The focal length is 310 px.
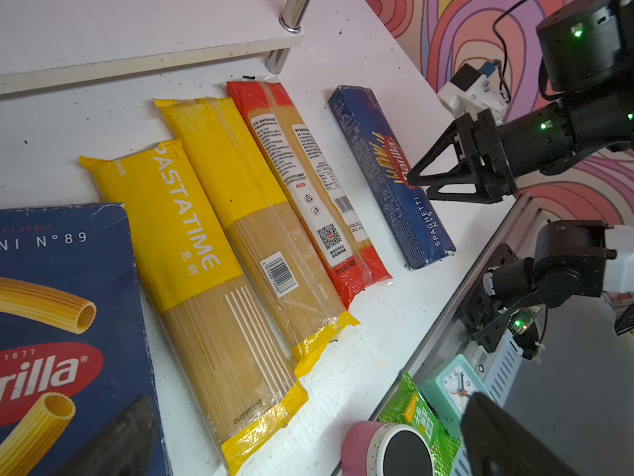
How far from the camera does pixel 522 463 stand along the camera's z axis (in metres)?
0.071

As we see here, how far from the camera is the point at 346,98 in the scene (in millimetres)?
459

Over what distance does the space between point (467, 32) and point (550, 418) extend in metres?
0.653

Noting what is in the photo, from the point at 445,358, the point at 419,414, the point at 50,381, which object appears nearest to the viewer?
the point at 50,381

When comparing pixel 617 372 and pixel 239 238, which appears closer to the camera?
pixel 239 238

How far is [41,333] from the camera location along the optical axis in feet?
0.572

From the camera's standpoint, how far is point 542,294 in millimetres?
393

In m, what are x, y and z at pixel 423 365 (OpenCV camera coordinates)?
(0.129, 0.144, 0.380)

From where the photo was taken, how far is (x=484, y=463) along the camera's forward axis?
0.086 m

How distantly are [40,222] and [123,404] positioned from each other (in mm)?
121

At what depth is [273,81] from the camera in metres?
0.426

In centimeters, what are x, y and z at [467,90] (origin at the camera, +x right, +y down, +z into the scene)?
(17.6, -16.1, 37.0)

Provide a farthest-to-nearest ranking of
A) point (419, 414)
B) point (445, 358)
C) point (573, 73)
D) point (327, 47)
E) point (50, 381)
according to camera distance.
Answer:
point (327, 47) > point (445, 358) > point (419, 414) > point (573, 73) > point (50, 381)

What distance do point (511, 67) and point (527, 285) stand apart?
42.7 cm

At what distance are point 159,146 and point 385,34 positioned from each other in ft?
1.860

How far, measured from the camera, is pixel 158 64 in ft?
0.973

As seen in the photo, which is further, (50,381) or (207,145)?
(207,145)

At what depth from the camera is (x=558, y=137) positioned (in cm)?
31.0

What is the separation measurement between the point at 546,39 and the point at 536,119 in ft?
0.221

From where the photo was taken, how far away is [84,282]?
194 mm

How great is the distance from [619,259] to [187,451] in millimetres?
464

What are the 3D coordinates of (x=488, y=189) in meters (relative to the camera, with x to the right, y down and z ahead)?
(0.192, -0.051, 0.356)

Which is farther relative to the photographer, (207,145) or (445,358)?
(445,358)
